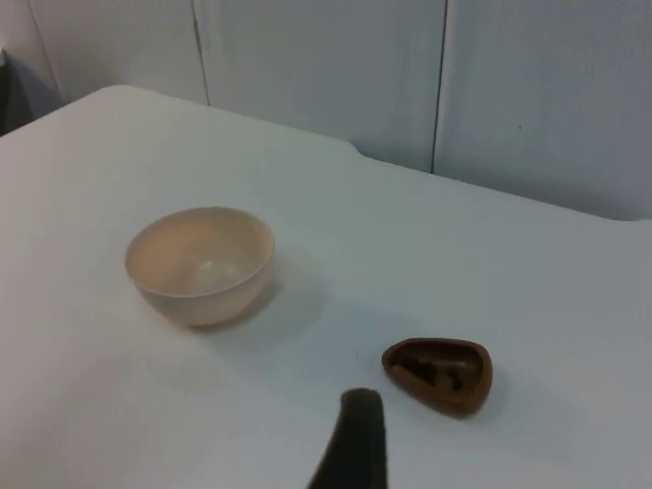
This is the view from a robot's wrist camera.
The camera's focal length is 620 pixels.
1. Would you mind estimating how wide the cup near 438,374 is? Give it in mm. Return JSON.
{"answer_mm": 63}
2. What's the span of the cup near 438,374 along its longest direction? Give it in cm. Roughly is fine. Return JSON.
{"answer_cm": 9}
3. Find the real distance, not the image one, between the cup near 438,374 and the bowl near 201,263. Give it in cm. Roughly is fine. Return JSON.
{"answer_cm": 28}
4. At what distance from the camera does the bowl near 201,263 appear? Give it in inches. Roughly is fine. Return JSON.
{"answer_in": 26}
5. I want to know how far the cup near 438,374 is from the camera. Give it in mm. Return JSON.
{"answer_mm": 542}
